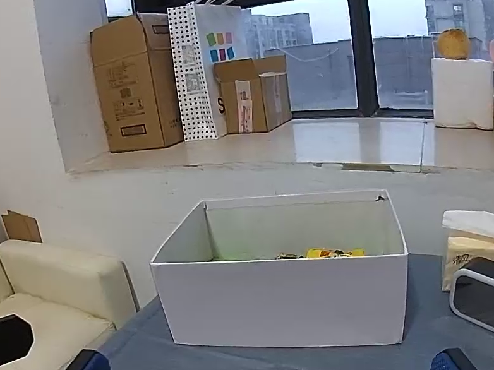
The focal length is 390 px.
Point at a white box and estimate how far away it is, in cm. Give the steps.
Pixel: (226, 290)
Opposite edges: (153, 275), (407, 266)
Span in pixels = √((407 − 153)² + (275 − 266)²) = 254 px
Physical span ≈ 27.7 cm
Depth = focal length × physical span / span in pixels = 390 × 27.7 / 254 = 42.5 cm
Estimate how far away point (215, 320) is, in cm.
44.4
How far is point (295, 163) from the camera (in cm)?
70.7
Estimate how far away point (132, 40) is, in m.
0.907
